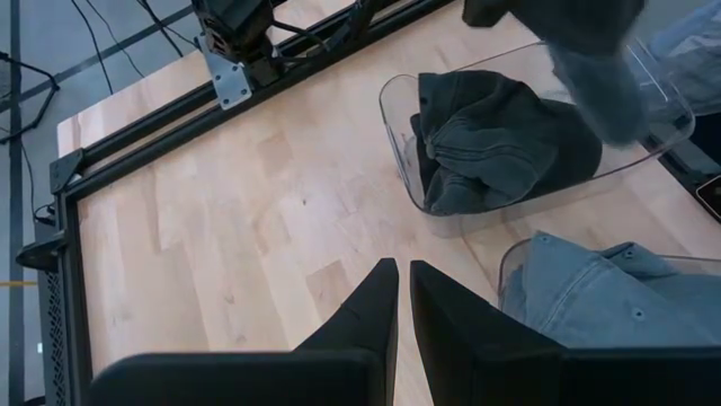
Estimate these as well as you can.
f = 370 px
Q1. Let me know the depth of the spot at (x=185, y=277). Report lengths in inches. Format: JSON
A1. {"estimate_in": 19.0}

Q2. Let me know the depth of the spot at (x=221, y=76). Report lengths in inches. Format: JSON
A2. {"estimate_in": 22.4}

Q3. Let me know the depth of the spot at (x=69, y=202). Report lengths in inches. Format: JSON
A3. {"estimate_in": 22.1}

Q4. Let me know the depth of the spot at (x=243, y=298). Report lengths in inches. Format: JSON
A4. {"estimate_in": 17.9}

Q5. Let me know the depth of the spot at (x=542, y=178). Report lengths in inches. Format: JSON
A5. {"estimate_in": 13.5}

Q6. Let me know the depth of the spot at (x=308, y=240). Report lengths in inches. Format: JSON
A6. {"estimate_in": 18.2}

